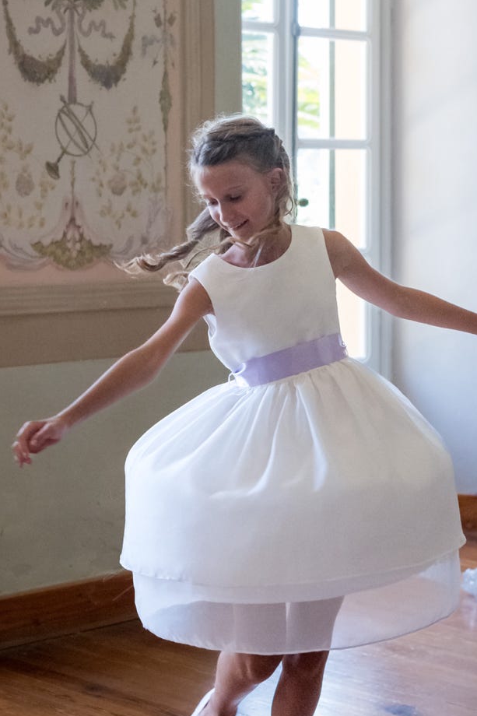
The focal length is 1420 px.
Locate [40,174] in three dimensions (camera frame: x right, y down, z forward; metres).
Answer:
(-0.51, -0.47, 3.61)

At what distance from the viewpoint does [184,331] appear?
7.61 feet

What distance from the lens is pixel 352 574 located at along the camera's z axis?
6.95 ft

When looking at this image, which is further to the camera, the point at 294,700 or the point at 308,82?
the point at 308,82

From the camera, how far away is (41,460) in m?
3.68

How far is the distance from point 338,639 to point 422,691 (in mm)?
1033

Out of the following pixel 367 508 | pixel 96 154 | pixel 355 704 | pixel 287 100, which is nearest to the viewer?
pixel 367 508

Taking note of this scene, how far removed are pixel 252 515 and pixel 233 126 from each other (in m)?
0.64

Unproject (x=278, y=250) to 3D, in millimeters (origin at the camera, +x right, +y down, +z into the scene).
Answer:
(69, -183, 2399)

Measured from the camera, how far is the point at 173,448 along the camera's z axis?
7.49ft

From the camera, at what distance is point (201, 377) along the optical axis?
401cm

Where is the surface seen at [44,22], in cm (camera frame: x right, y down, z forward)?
(-50, -86, 359)

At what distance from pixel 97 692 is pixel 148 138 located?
4.83ft

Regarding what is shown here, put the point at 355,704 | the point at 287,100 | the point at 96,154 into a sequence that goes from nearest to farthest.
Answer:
the point at 355,704 → the point at 96,154 → the point at 287,100

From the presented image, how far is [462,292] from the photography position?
195 inches

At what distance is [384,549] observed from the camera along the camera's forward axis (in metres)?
2.15

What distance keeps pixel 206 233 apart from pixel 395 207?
2696 mm

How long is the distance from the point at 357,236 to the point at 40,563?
190 cm

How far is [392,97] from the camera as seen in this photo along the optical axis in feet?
16.6

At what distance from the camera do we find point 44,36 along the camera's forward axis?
3.60 metres

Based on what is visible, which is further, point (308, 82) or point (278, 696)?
point (308, 82)

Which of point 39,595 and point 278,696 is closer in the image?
point 278,696

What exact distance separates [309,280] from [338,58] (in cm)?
269
